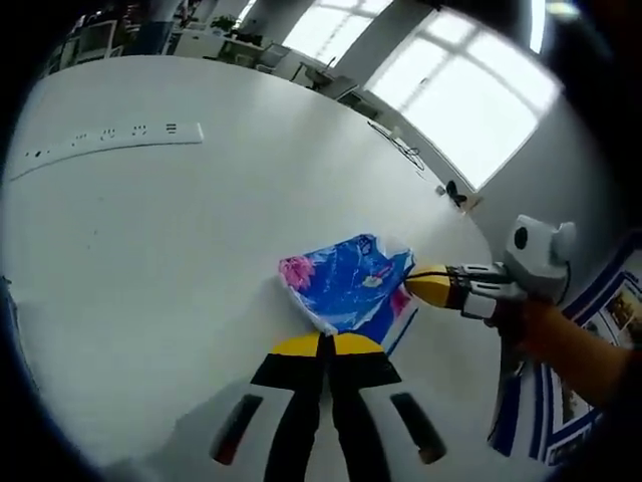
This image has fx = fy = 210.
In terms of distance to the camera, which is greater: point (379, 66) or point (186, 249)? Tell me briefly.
Comparing how far point (379, 66) and point (186, 249) are from the camera, the farther is point (379, 66).
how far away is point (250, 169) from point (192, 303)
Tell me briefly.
The actual distance between point (192, 303) and point (250, 169) is close to 15.4cm.
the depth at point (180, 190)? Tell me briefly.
Point (180, 190) has a depth from the camera of 14.1cm.
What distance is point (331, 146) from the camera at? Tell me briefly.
Seen from the camera, point (331, 146) lies at a depth of 39.2cm.
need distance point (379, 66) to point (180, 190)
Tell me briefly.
The 3D distance between point (379, 66) and point (180, 190) comes to 274.2cm.
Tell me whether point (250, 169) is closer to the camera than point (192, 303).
No
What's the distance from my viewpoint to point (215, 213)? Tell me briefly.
Relative to the camera, point (215, 213) sits at a depth of 15.1cm.
